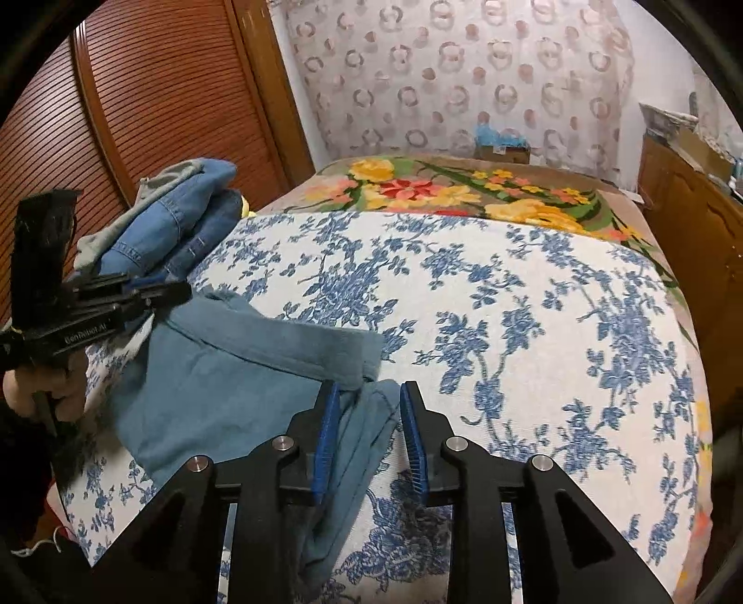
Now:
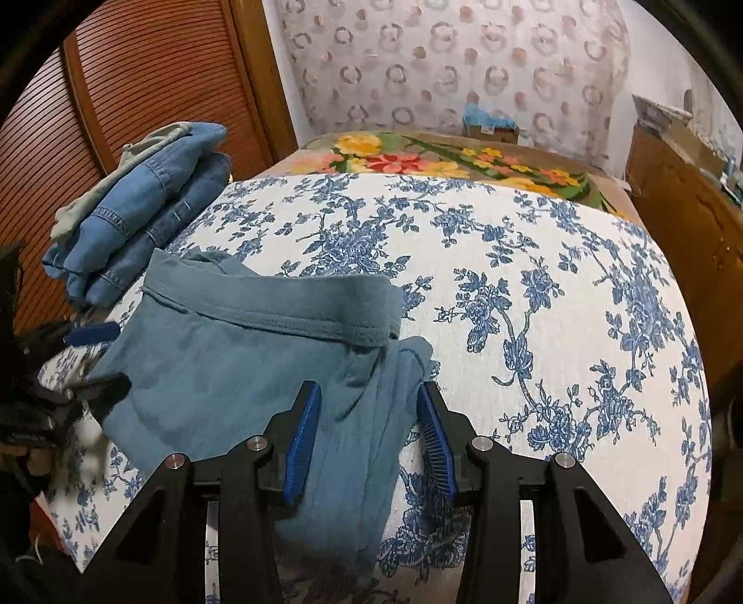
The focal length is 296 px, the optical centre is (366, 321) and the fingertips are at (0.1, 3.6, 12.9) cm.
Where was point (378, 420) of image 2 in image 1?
[346, 453]
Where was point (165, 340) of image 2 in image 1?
[177, 364]
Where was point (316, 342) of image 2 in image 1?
[302, 380]
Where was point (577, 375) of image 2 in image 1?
[547, 414]
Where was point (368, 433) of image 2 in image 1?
[336, 463]
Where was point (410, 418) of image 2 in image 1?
[378, 451]
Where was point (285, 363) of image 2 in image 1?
[277, 395]
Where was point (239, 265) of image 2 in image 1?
[246, 304]
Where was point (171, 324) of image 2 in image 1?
[182, 350]
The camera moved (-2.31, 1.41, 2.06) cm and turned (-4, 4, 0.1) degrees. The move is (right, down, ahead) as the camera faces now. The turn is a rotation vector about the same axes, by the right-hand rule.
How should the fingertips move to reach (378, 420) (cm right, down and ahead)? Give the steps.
Same point in image 1: (346, 453)
Lens distortion: small
With the camera's turn undone = (346, 453) rotated by (4, -4, -0.1) degrees = (326, 430)
Shift in x = 326 - 378 = -52 px
Pixels from centre = 326 - 366 = -40 px
Depth = (focal length × move right - pixels from centre × move ahead) / shift = (296 × (-2.31) - (-40) × 2.06) / (-52) = (-683.76 - (-82.4)) / (-52) = -601.36 / (-52) = 11.6 cm
Right of the camera ≈ 0.5 cm
Down from the camera ≈ 4.1 cm
Offset = (right, down, depth) - fingertips = (0.5, 4.1, 11.6) - (0.1, 3.6, 12.9) = (0.4, 0.5, -1.3) cm
Between the fingers? yes
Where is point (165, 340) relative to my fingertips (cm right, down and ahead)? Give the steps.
Same point in image 1: (177, 364)
Lens distortion: too large to triangulate
Depth ≈ 16.6 cm
Right of the camera ≈ -13.7 cm
Down from the camera ≈ 1.3 cm
Offset = (right, down, depth) - fingertips = (-13.7, 1.3, 16.6) - (0.1, 3.6, 12.9) = (-13.8, -2.3, 3.7) cm
Between the fingers? no
